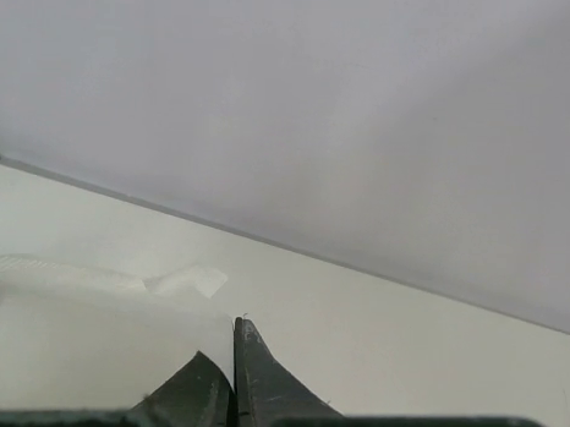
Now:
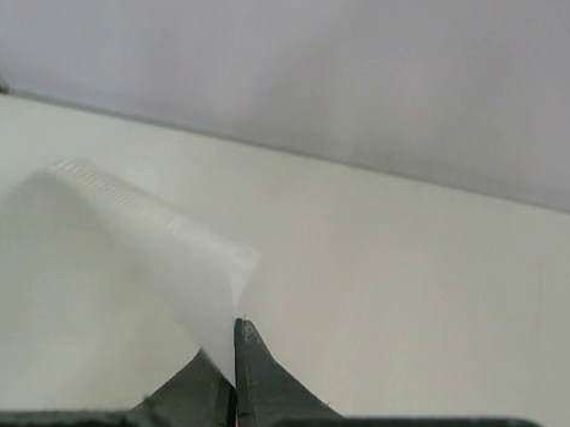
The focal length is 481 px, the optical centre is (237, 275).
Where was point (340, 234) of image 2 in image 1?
[360, 344]
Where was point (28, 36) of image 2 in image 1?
[35, 107]
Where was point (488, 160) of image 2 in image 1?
[504, 279]
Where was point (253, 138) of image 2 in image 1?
[263, 234]
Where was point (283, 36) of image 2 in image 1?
[313, 140]
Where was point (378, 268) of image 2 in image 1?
[402, 385]
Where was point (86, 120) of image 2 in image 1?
[84, 197]
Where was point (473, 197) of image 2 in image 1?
[488, 314]
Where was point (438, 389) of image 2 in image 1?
out of view
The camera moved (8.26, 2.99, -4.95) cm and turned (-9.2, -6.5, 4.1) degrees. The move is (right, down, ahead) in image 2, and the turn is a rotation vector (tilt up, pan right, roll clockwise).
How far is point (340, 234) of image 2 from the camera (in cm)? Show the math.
Same point in image 1: (360, 344)
Lens distortion: small
Corrected for the turn = (360, 344) rotated by (9.2, 6.5, -4.1) degrees = (421, 256)
Shift in x = 421 - 340 = 81 px
Pixels from centre = 421 - 237 = 184 px
Depth = (focal length × move right - pixels from centre × move ahead) / shift = (481 × 8.26 - 184 × (-4.95)) / 81 = (3973.06 - (-910.8)) / 81 = 4883.86 / 81 = 60.3 cm
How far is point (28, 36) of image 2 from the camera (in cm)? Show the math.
Same point in image 1: (35, 107)
Lens distortion: small
Corrected for the turn = (35, 107) rotated by (9.2, 6.5, -4.1) degrees = (71, 38)
Shift in x = 71 - 28 = 43 px
Pixels from centre = 71 - 237 = -166 px
Depth = (focal length × move right - pixels from centre × move ahead) / shift = (481 × 8.26 - (-166) × (-4.95)) / 43 = (3973.06 - 821.7) / 43 = 3151.36 / 43 = 73.3 cm
